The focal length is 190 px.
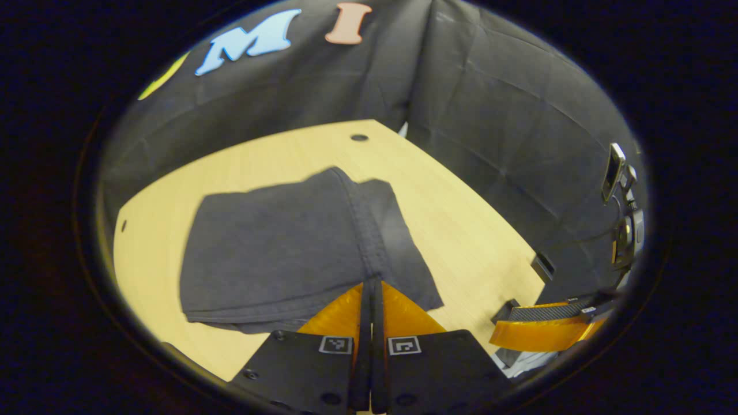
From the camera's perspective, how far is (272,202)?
0.917ft

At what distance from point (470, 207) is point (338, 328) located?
0.383 m

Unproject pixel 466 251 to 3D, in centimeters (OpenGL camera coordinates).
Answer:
(17.1, -8.4, -28.2)

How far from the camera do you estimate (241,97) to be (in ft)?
1.237

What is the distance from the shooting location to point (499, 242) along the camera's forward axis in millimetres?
301

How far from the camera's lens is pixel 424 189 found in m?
0.384

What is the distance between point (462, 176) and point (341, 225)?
0.694 meters

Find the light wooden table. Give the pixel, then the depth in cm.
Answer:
(461, 230), 31.3 cm

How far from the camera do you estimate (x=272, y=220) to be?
0.249m

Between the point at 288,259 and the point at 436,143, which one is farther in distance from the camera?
the point at 436,143

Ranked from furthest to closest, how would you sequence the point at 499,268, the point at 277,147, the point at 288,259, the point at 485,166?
the point at 485,166, the point at 277,147, the point at 499,268, the point at 288,259

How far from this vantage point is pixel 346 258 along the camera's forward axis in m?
0.211

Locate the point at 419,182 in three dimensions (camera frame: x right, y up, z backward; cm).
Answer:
(11.3, 6.9, -39.9)

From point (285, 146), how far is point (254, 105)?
9.08 inches

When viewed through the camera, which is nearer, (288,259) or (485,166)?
(288,259)

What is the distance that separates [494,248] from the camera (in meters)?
0.290

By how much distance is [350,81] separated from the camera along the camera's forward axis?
50.4cm

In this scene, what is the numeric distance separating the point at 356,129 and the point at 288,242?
20.00 inches
